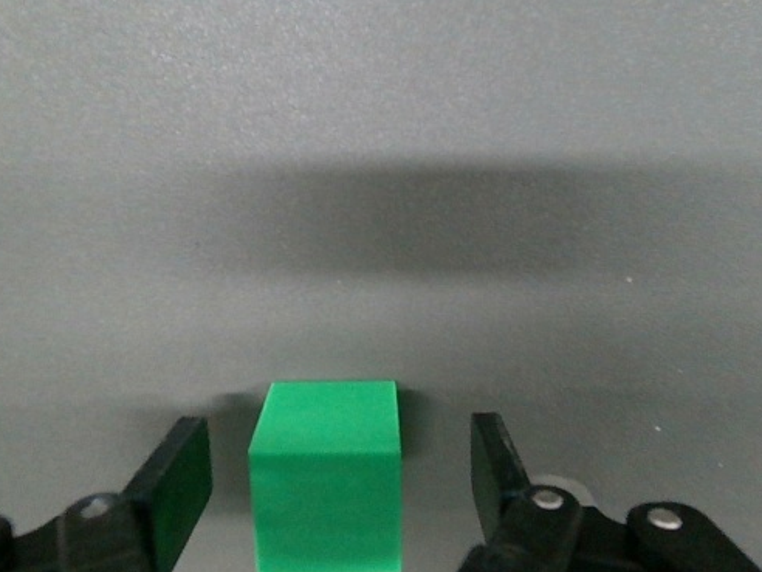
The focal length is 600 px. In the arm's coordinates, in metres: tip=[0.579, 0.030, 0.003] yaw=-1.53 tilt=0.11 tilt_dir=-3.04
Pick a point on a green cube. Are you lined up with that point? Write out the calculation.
Green cube: at (327, 478)
Spot straight below the gripper: (341, 466)
Offset right in the picture ≈ -0.001 m
Offset up in the picture ≈ 0.014 m
Picture right, in the arm's axes = (cos(yaw), sin(yaw)) = (cos(-1.53), sin(-1.53)) = (0.041, -0.999)
Picture up, in the arm's axes = (-sin(yaw), cos(yaw)) = (0.999, 0.041)
Move = offset right * picture right + offset up * picture up = -0.001 * (0.041, -0.999) + 0.014 * (0.999, 0.041) = (0.014, 0.002) m
New position = tip + move = (0.579, 0.030) + (0.014, 0.002) = (0.593, 0.032) m
Distance to move = sqrt(0.014^2 + 0.002^2) = 0.014 m
Lined up (within 0.02 m)? 0.014 < 0.02, so yes
